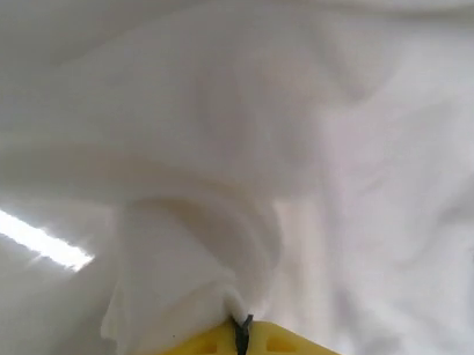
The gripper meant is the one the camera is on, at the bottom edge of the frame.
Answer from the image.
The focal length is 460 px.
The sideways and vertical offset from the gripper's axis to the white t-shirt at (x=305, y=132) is 2.0 centimeters right and 2.3 centimeters up.
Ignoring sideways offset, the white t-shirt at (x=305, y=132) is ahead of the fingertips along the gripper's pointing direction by 6.5 centimeters.
